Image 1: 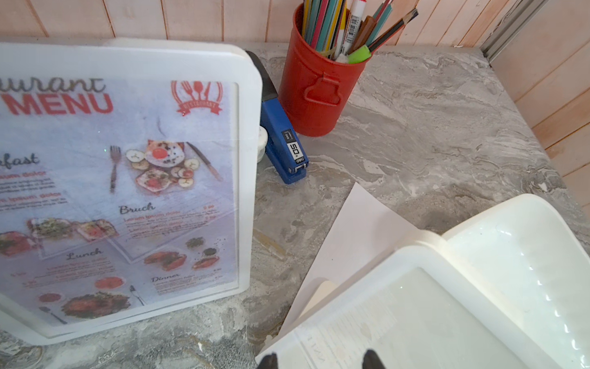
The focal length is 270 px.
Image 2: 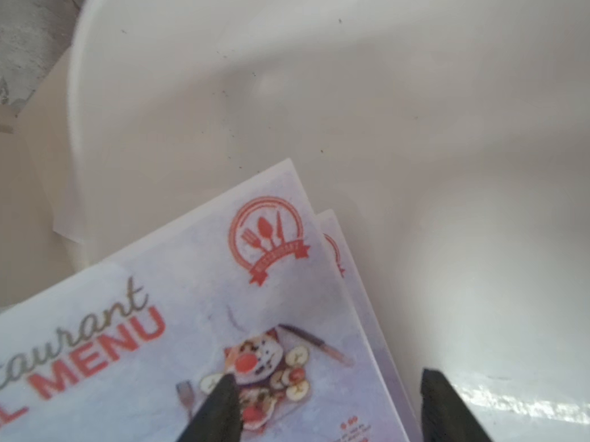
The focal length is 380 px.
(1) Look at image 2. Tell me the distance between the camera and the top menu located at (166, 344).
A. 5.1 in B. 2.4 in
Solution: A. 5.1 in
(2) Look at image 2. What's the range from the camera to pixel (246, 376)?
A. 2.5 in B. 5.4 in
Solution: B. 5.4 in
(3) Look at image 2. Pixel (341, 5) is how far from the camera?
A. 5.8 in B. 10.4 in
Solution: A. 5.8 in
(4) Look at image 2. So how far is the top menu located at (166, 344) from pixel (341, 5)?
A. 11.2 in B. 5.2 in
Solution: B. 5.2 in
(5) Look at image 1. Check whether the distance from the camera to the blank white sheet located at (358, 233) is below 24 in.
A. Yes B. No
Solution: A. Yes
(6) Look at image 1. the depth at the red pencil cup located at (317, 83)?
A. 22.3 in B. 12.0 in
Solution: B. 12.0 in
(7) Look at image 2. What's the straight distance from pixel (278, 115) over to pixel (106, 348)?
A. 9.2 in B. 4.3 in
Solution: B. 4.3 in
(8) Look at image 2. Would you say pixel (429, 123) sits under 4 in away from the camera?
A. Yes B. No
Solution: B. No
